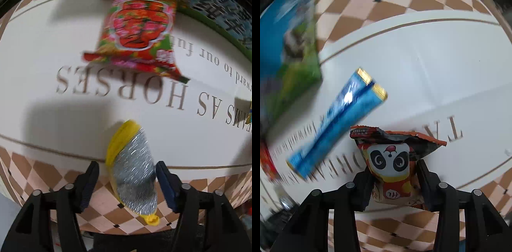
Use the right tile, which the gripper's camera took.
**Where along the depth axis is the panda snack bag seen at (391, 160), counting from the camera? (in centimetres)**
8.0 centimetres

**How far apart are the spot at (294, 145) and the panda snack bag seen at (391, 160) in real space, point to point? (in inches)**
5.8 inches

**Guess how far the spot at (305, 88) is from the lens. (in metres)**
0.113 metres

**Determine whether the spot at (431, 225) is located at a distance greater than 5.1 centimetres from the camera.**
Yes

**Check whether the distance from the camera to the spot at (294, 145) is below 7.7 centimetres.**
No

